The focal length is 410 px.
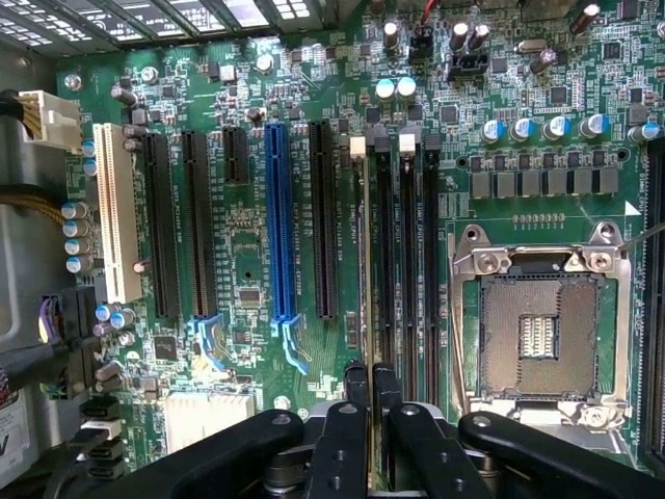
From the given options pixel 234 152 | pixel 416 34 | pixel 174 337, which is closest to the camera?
pixel 416 34

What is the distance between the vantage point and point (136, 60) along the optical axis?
0.199 m

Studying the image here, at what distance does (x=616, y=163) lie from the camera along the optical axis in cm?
17.3

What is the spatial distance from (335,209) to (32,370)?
0.446 feet

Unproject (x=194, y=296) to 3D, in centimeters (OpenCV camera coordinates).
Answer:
(-6.6, 2.0, 19.6)

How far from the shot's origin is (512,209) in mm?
180

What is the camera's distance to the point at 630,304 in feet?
0.580

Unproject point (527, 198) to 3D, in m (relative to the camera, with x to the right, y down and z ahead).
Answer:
(0.086, -0.025, 0.179)

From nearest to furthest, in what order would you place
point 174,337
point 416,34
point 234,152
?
point 416,34, point 234,152, point 174,337

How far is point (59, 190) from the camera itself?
0.688 feet

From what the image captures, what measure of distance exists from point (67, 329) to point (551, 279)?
22.5 centimetres

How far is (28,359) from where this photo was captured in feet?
0.494

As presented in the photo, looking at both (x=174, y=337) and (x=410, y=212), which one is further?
(x=174, y=337)

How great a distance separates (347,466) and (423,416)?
0.033 metres

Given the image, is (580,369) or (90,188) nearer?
(580,369)

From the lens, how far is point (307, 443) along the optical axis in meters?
0.100

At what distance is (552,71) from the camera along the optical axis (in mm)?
173

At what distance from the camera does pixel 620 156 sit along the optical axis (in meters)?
0.172

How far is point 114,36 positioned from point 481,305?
0.209 m

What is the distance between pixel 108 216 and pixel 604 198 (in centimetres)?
22.5

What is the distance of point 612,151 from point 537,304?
0.072 metres

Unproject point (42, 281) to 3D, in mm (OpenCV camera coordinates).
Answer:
(-144, 14, 201)
